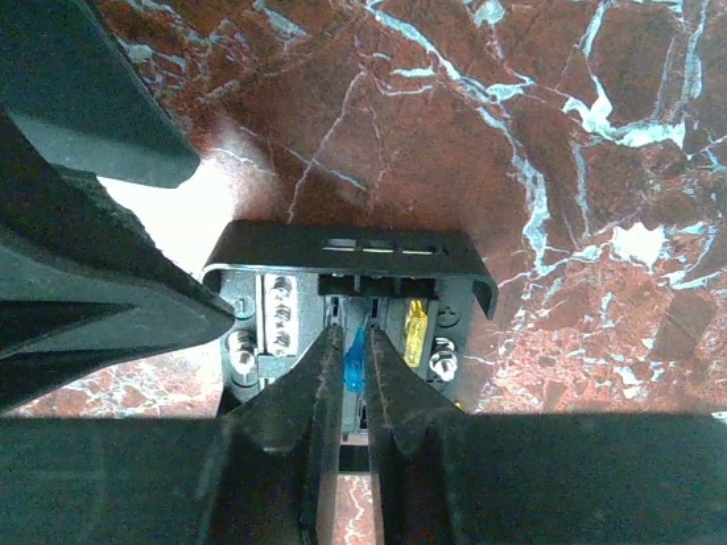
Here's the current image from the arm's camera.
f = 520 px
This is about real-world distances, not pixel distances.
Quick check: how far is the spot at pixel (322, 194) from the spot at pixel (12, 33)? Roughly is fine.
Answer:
The vector from the spot at pixel (322, 194) to the spot at pixel (12, 33) has a length of 9 cm.
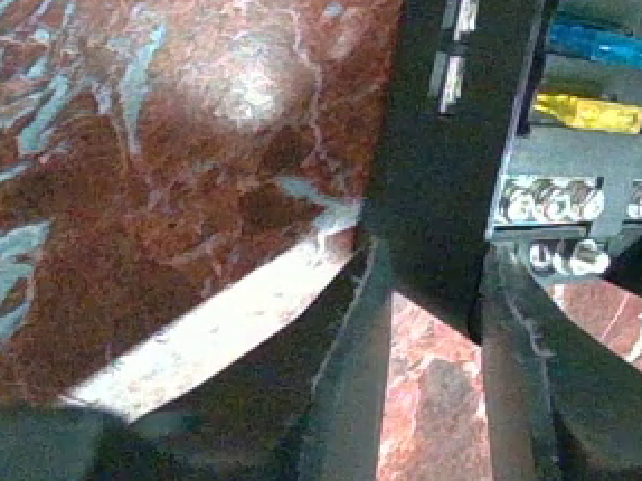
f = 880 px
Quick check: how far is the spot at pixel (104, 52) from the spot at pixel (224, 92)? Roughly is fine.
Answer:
The vector from the spot at pixel (104, 52) to the spot at pixel (224, 92) has a length of 2 cm.
